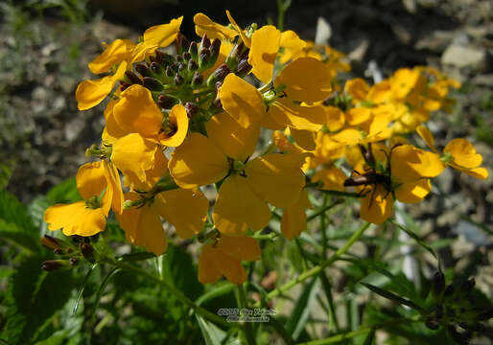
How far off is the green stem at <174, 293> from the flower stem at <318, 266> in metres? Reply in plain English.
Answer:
The real-world distance between the flower stem at <318, 266> and the green stem at <174, 293> is approximately 0.030 meters.
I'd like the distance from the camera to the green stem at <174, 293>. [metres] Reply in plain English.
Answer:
Along the camera's viewing axis, the green stem at <174, 293> is 0.098 meters out.
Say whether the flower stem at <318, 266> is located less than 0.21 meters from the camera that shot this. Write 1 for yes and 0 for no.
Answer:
1
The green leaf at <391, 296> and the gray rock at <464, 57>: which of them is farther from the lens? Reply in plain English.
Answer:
Of the two, the green leaf at <391, 296> and the gray rock at <464, 57>, the farther is the gray rock.
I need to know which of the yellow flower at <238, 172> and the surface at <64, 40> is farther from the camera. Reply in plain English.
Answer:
Between the yellow flower at <238, 172> and the surface at <64, 40>, the object deeper in the scene is the surface at <64, 40>.
